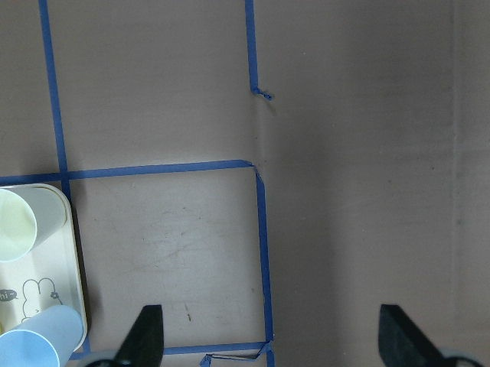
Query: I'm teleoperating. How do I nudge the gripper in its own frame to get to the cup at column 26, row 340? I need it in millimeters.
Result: 281 mm left / 160 mm down / 248 mm forward
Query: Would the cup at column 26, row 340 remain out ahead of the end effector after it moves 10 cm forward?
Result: yes
